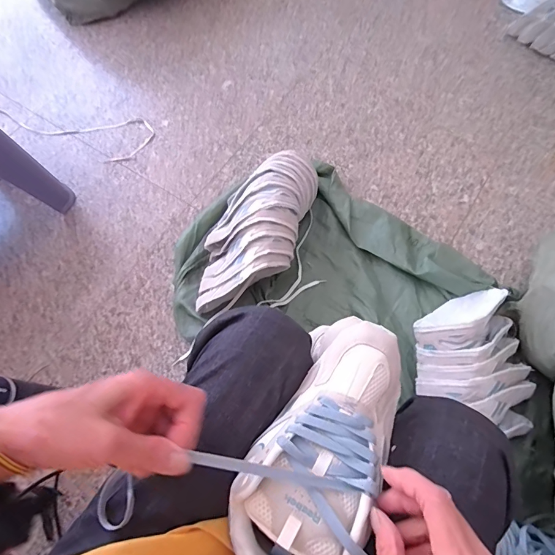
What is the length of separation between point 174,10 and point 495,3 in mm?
1081

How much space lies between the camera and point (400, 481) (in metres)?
0.269

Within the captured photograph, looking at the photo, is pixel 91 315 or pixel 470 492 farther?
pixel 91 315

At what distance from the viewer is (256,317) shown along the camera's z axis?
1.252ft

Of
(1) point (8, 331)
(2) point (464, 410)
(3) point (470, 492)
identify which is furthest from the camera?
(1) point (8, 331)

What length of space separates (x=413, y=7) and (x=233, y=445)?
4.866 feet

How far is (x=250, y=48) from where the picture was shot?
1.202 m

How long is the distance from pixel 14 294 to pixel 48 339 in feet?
0.478

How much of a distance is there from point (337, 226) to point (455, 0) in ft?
3.236

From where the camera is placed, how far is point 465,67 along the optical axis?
44.33 inches

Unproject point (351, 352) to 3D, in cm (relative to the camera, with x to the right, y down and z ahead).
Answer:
(6.9, 7.0, 34.5)

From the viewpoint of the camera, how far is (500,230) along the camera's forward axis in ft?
2.966

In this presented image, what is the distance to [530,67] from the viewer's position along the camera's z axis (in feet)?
3.602

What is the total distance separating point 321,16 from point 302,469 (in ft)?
4.611

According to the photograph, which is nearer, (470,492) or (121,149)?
(470,492)

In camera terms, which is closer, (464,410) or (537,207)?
(464,410)

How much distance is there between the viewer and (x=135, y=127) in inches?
42.42

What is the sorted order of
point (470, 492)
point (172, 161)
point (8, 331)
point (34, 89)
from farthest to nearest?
point (34, 89) → point (172, 161) → point (8, 331) → point (470, 492)

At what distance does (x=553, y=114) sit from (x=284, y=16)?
2.909 feet

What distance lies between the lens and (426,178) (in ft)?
3.198

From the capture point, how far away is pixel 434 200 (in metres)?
0.949

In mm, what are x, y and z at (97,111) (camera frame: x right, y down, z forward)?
(-538, -494, 1109)

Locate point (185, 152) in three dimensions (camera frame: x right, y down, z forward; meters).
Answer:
(-0.257, -0.351, 1.043)
